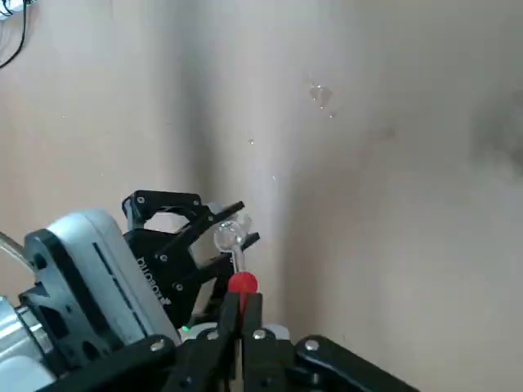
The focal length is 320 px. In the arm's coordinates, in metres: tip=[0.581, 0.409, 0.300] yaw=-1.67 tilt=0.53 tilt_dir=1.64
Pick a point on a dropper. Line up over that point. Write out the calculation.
Dropper: pixel (243, 282)
Going straight down, the gripper lands at: (371, 199)
Offset right in the picture ~ -0.006 m
Offset up in the picture ~ 0.008 m, ignoring height (the point only appears below the landing spot because of the viewpoint)
Picture right, in the arm's axes = (cos(yaw), sin(yaw)) = (cos(-1.67), sin(-1.67)) = (-0.099, -0.995)
Picture up, in the arm's axes = (-sin(yaw), cos(yaw)) = (0.995, -0.099)
Move = offset right * picture right + offset up * picture up = -0.006 * (-0.099, -0.995) + 0.008 * (0.995, -0.099) = (0.009, 0.005) m
Goal = tip + move = (0.581, 0.409) + (0.009, 0.005) = (0.590, 0.414) m
Length of the move = sqrt(0.009**2 + 0.005**2) = 0.010 m
Lined up already (within 0.02 m)? 0.010 < 0.02, so yes
